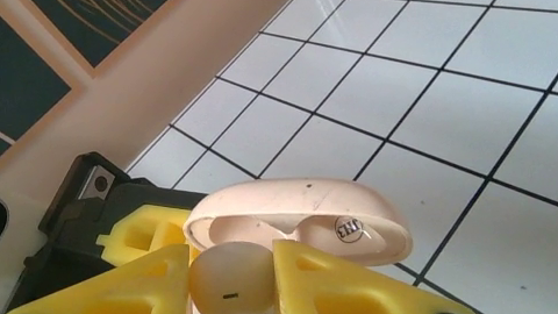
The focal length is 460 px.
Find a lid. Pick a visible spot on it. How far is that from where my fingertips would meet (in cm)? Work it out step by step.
Where the fingertips would meet: pixel (230, 268), depth ≈ 9.3 cm
Lid: pixel (338, 216), depth ≈ 9.5 cm
Ahead = object depth − fingertip depth = 9.5 − 9.3 = 0.2 cm
Right of the fingertips ≈ 2.2 cm
Down from the fingertips ≈ -1.0 cm
Straight-line distance = √(ahead² + right² + down²) = √(0.2² + 2.2² + (-1.0)²) = 2.4 cm
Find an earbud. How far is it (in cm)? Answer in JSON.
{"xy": [233, 275], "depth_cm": 8.3}
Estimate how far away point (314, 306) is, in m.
0.066
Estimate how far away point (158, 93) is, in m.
0.733
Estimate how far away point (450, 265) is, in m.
0.339
